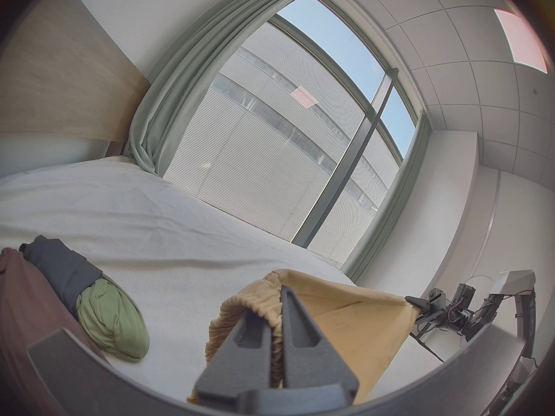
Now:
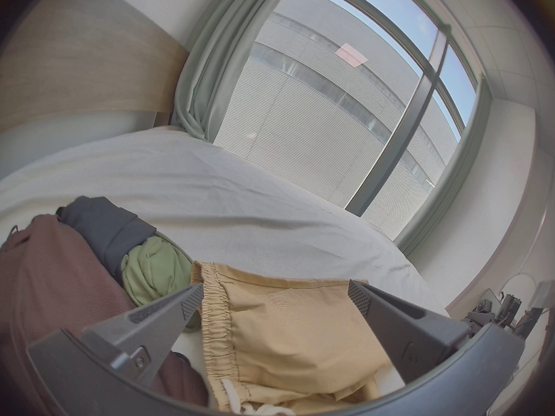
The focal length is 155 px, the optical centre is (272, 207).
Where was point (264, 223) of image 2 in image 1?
[203, 264]
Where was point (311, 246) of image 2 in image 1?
[249, 284]
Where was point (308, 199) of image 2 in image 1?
[252, 235]
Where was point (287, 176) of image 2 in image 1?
[234, 212]
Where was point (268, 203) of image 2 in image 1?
[209, 243]
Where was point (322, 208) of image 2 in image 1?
[265, 244]
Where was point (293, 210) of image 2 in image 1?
[234, 249]
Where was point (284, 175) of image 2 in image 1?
[232, 211]
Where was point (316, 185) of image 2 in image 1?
[263, 220]
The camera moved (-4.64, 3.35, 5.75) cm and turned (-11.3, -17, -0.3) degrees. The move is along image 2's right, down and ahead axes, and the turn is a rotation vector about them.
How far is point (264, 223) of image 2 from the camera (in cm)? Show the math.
Match in image 1: (203, 264)
Lens distortion: too large to triangulate
Depth ≈ 43.0 cm
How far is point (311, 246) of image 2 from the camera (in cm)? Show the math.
Match in image 1: (249, 284)
Lens distortion: too large to triangulate
Depth ≈ 45.0 cm
